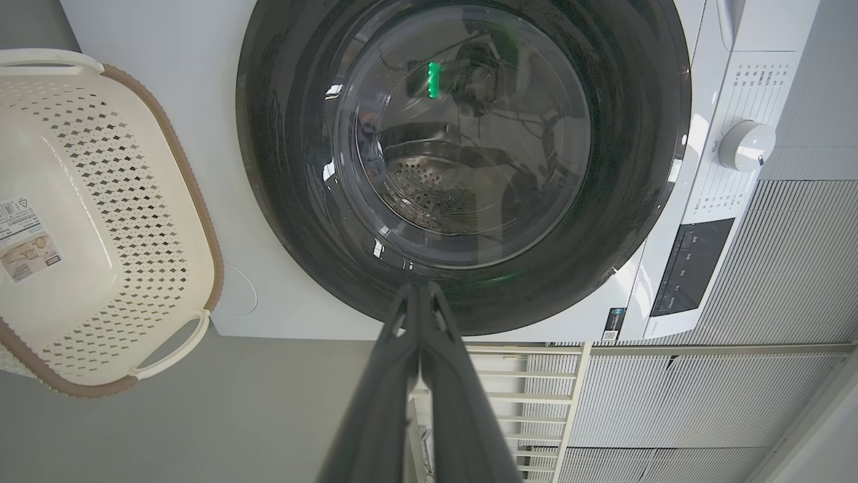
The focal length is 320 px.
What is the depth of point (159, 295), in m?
0.400
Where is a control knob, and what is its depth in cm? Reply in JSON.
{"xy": [745, 144], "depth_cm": 30.0}
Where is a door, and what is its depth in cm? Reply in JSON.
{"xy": [282, 202], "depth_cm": 37.5}
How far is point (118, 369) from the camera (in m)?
0.303
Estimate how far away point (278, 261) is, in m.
0.464
